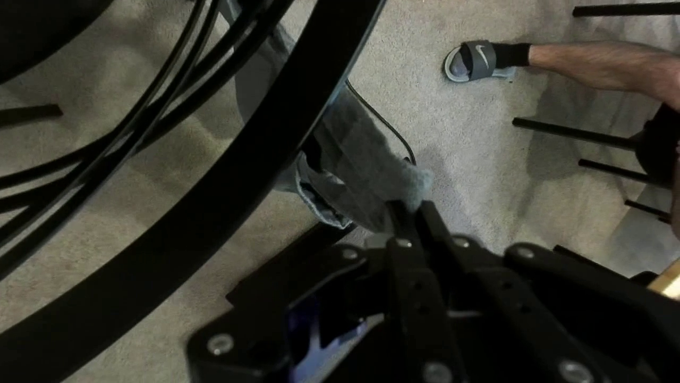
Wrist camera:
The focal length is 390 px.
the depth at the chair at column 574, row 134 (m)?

1.237

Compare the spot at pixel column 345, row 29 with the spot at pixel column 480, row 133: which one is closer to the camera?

spot at pixel column 345, row 29

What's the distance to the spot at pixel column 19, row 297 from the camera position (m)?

1.030

